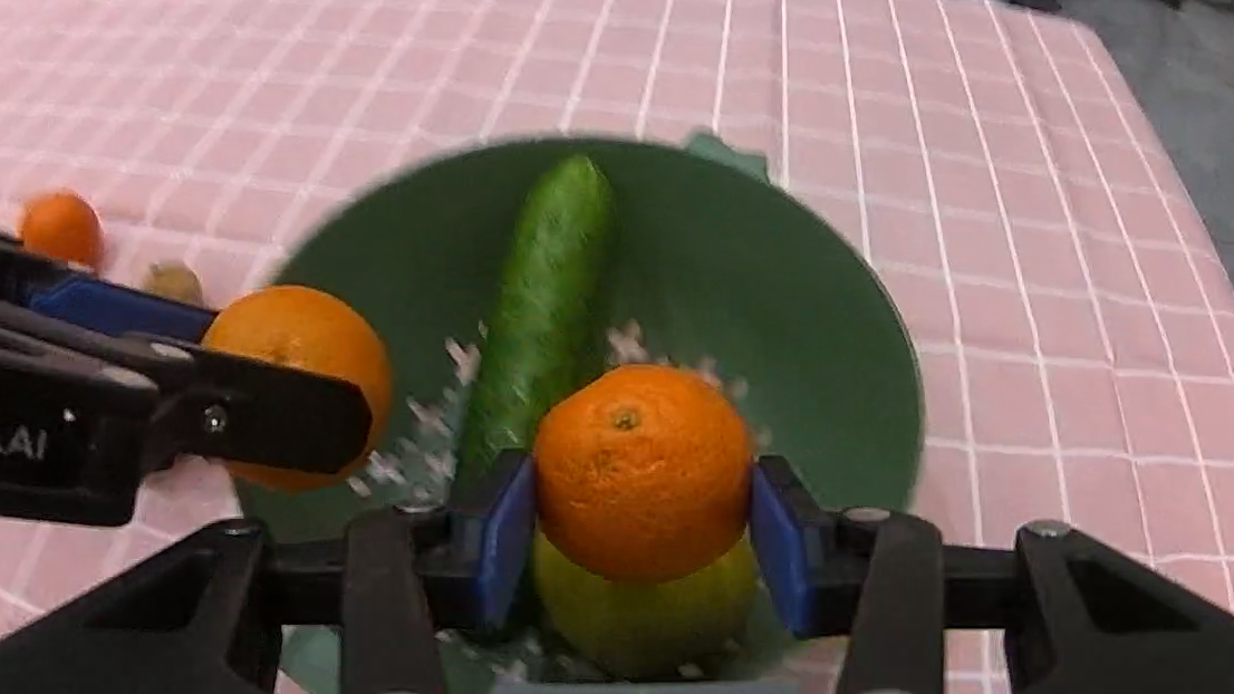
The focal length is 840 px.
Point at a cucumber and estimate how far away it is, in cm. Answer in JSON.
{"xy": [542, 326], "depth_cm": 25.5}
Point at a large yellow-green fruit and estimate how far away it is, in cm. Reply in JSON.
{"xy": [635, 628], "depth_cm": 20.9}
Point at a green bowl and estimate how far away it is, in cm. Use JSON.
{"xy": [734, 276], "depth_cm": 28.8}
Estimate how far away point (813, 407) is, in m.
0.27
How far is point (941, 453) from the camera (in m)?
0.30
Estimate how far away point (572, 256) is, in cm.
26.5
